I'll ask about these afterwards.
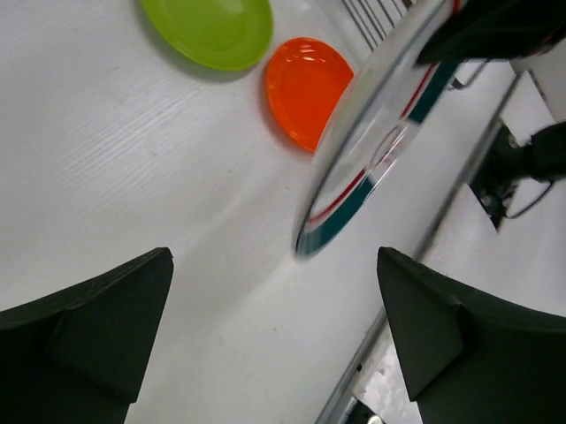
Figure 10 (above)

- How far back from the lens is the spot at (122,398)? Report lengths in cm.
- around 10.6 cm
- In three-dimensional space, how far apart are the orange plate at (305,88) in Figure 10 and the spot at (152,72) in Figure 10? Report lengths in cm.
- around 18.3 cm
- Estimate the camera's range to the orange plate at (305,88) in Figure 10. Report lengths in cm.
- around 43.5 cm
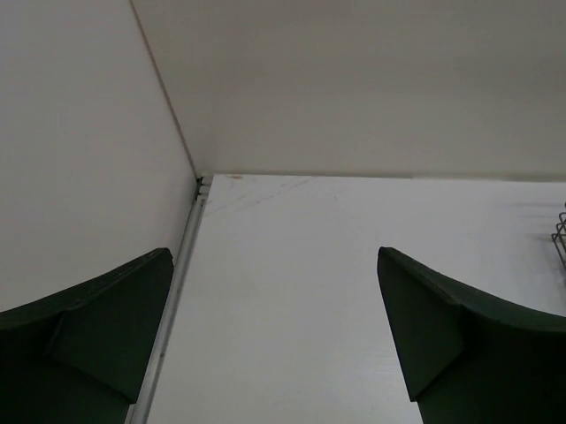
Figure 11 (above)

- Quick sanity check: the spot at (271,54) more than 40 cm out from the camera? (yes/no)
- yes
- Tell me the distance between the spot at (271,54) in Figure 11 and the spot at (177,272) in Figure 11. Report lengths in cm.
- around 44.6 cm
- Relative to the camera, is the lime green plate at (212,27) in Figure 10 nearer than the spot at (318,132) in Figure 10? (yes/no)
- yes
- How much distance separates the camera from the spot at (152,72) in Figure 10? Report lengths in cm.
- around 34.5 cm
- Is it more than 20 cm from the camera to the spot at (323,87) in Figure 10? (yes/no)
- yes
